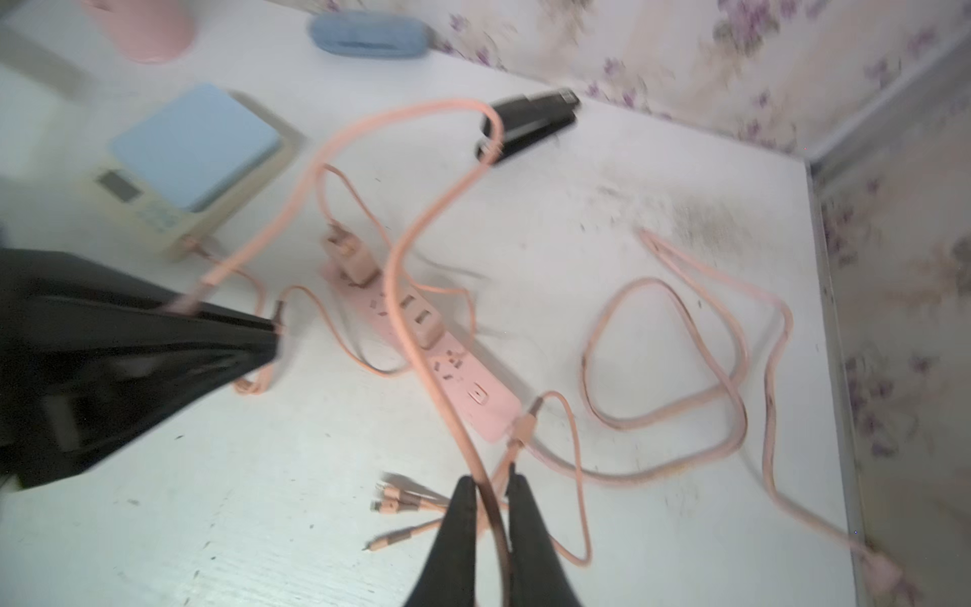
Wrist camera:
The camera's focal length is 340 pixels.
If the hand keeps moving straight where it points, how far until the fingertips are level with the pink power strip?
(A) 16.9 cm
(B) 9.1 cm
(A) 16.9 cm

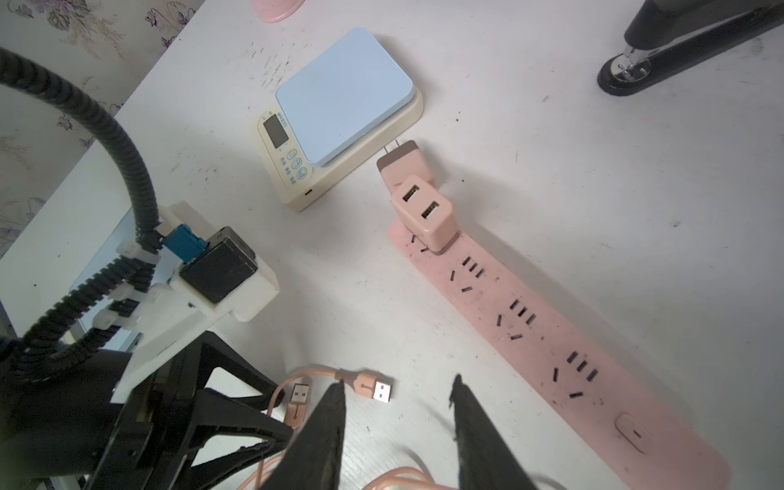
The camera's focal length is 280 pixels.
If the hand keeps moving straight where it points, how far until the fingertips are level with the pink power strip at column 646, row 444?
(A) 2.5 cm
(B) 1.2 cm
(A) 2.5 cm

